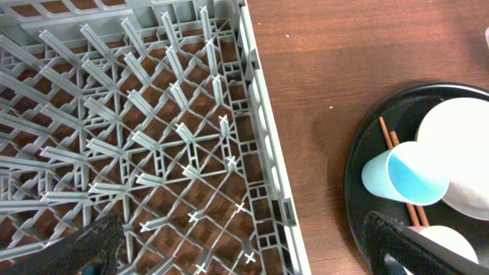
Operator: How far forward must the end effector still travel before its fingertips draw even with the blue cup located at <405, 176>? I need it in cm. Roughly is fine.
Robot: 21 centimeters.
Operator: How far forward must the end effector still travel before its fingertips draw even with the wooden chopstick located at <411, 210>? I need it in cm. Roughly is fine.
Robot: 21 centimeters.
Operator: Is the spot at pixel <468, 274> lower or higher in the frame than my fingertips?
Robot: Lower.
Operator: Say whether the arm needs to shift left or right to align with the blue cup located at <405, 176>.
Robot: Right.
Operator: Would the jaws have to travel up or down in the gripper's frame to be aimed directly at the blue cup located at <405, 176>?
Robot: Down.
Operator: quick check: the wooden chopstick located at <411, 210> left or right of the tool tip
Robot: Right.
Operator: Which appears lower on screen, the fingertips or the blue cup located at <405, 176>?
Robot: The fingertips.
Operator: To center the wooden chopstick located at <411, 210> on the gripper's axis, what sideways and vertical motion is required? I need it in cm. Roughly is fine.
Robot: 25 centimeters right, 19 centimeters down.
